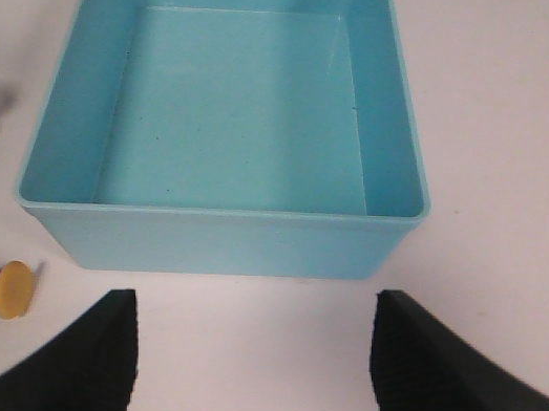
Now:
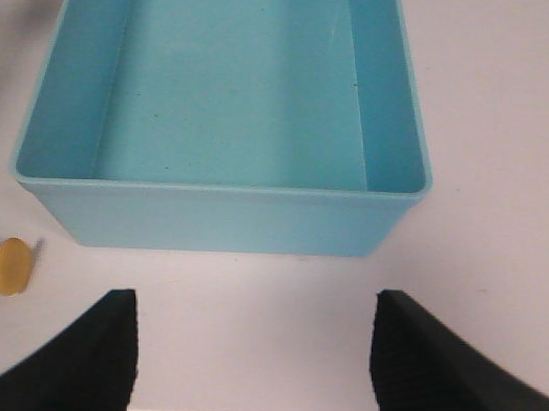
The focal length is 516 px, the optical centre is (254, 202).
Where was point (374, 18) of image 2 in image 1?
[372, 44]
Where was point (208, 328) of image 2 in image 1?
[208, 352]
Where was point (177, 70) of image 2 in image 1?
[179, 94]
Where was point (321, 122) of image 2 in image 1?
[321, 145]
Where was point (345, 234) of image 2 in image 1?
[345, 257]
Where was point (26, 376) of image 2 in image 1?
on the gripper
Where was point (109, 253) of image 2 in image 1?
[110, 276]
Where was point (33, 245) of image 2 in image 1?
[34, 269]
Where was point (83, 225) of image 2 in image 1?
[85, 249]
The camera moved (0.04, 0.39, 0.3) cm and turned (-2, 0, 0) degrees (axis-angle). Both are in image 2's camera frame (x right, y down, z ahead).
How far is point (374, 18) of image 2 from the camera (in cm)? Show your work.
In image 1: (372, 44)
Lens distortion: small
Corrected for the turn = (372, 44) rotated by (2, 0, 0) degrees = (373, 24)
Disparity in y = 24 − 18 = 6 px, too small to triangulate
Depth ≈ 42.1 cm
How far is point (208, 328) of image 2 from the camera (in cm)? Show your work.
In image 1: (208, 352)
Lens distortion: small
Corrected for the turn = (208, 352) rotated by (2, 0, 0) degrees = (208, 333)
Disparity in y = 333 − 328 = 5 px, too small to triangulate
Depth ≈ 35.4 cm
